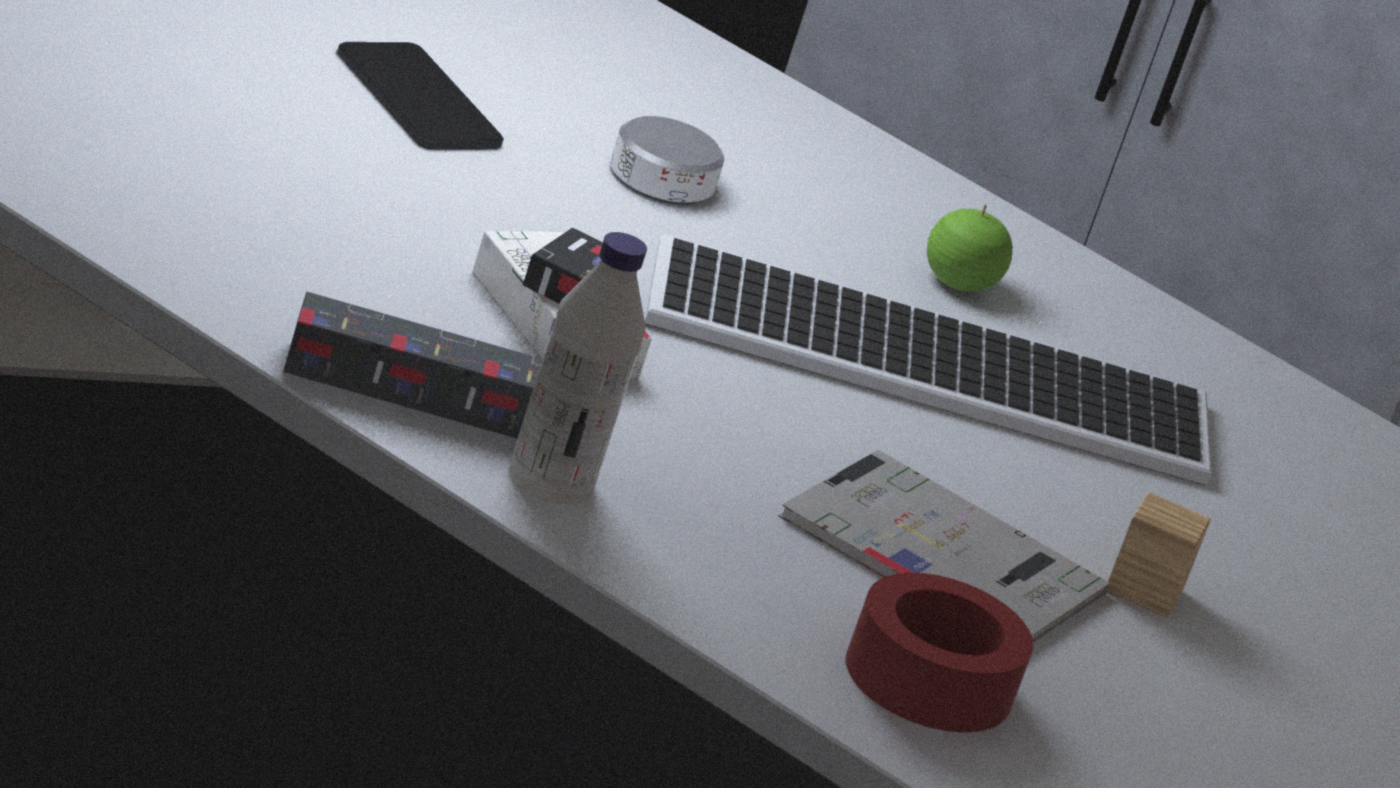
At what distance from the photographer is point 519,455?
10.686ft

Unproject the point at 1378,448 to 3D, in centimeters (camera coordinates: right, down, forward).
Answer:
(52.2, 4.2, 368.5)

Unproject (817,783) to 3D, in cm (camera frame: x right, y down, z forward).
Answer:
(11.3, 37.4, 460.3)

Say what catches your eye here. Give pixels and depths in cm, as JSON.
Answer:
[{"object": "block", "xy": [1157, 554], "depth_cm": 334.2}, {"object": "box", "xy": [412, 365], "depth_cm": 329.4}]

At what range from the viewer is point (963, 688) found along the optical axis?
312.8 centimetres

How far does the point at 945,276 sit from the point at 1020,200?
1.094 metres

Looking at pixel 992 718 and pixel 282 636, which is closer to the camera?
pixel 992 718

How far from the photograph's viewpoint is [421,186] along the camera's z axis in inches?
141.99

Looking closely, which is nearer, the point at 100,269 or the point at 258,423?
the point at 100,269

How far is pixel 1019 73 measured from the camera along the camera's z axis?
472.6cm

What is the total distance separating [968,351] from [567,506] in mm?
456

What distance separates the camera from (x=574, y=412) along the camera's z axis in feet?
10.568

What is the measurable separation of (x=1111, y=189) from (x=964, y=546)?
4.716 ft

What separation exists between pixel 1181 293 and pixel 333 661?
0.917 metres

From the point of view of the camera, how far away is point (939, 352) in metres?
3.575

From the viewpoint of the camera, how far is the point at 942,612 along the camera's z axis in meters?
3.211

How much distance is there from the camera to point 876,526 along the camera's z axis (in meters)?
3.333
